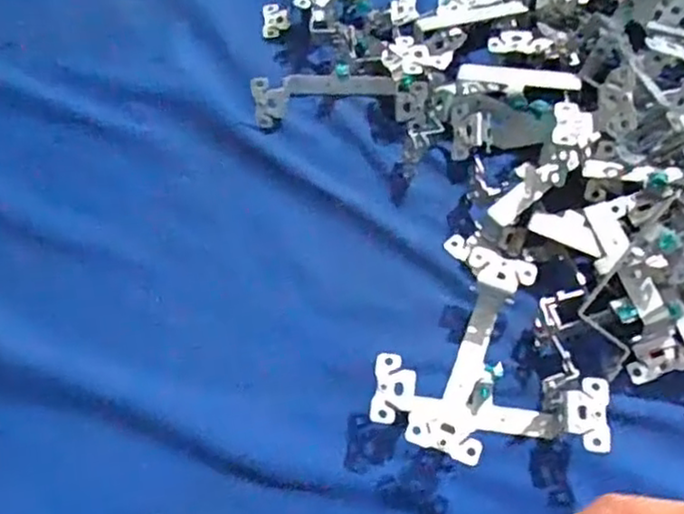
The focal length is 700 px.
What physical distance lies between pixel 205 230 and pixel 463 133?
0.161m

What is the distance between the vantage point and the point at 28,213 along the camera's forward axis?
423 mm

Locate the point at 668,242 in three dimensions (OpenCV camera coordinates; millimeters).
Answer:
(148, -6, 316)

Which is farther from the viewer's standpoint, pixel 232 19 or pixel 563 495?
pixel 232 19

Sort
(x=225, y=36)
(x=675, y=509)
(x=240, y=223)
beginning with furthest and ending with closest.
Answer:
(x=225, y=36)
(x=240, y=223)
(x=675, y=509)

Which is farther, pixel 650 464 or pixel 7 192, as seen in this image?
pixel 7 192

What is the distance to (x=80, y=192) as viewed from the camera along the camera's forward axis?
0.428m

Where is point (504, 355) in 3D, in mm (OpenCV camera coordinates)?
(83, 50, 358)

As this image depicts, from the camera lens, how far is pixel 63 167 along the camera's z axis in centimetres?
43.8

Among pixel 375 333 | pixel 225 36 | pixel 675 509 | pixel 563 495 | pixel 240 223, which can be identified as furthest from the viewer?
pixel 225 36

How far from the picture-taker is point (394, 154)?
420 millimetres

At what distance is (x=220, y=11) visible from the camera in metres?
0.488

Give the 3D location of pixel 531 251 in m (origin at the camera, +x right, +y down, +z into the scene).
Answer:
(0.105, -0.003, 0.387)

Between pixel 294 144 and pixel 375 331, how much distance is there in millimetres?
132

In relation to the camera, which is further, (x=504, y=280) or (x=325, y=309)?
(x=325, y=309)

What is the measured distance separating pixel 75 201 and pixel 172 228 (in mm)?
66

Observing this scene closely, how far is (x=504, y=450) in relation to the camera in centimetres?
33.6

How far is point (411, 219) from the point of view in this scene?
400 mm

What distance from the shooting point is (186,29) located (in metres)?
0.484

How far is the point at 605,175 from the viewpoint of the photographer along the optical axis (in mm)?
365

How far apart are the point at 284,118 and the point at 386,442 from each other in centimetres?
21.1

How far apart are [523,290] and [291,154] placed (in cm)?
16.0

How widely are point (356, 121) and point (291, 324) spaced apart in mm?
140
